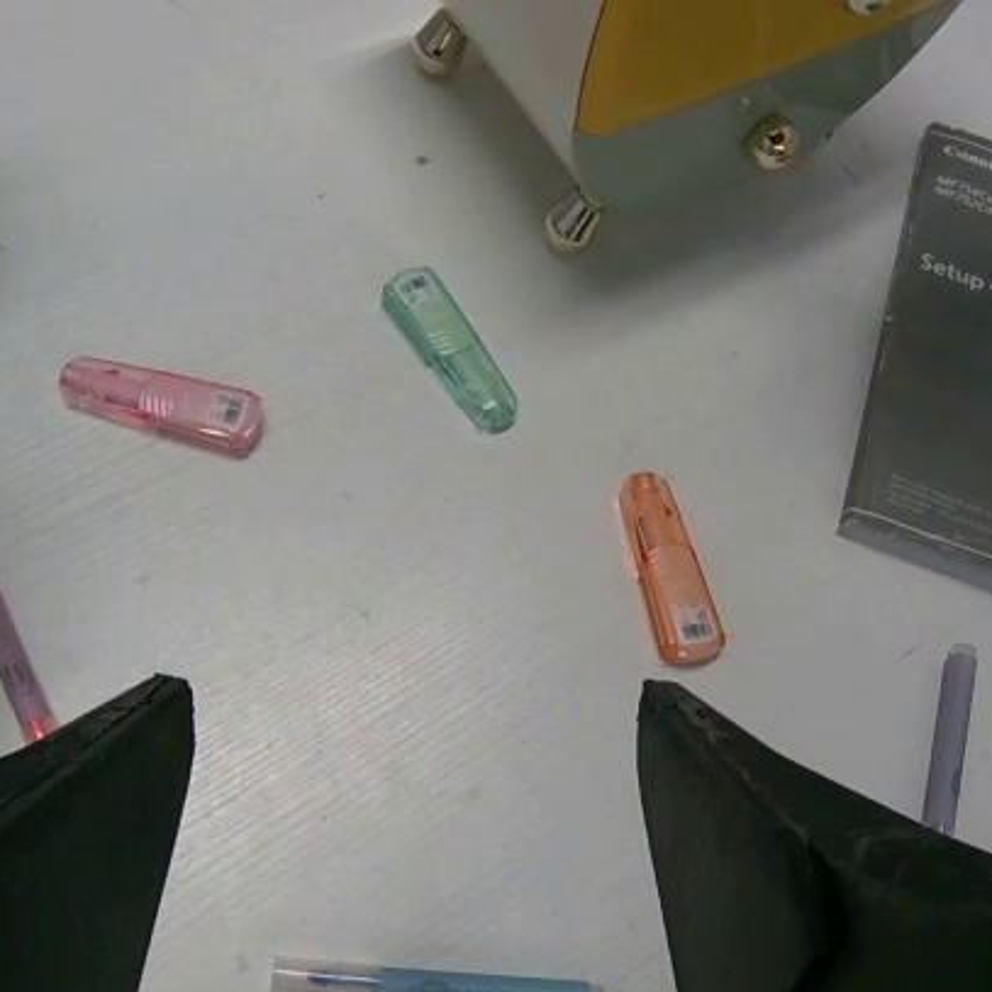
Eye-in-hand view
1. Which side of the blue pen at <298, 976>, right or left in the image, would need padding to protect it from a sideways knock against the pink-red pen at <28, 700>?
left
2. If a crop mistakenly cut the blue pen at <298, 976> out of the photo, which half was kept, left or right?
right
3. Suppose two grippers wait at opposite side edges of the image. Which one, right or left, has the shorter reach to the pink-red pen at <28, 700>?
left
